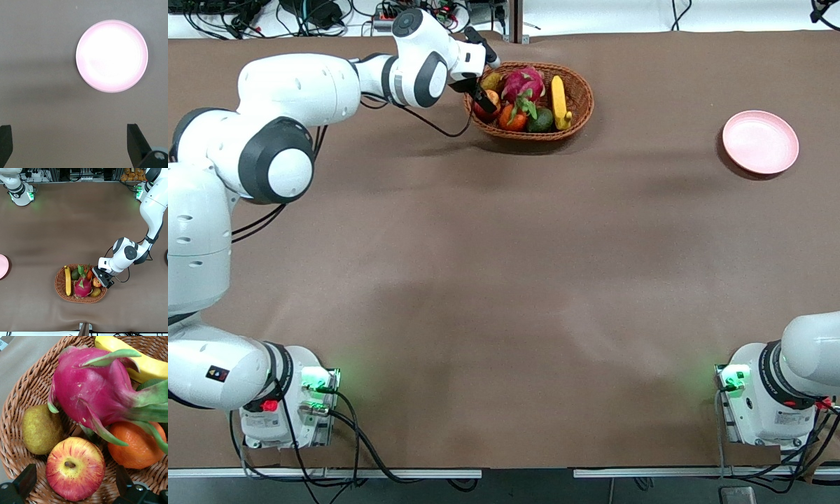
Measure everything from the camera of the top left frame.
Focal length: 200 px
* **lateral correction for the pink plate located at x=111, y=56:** Right.
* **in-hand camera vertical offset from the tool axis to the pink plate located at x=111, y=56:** Up by 1.5 cm.
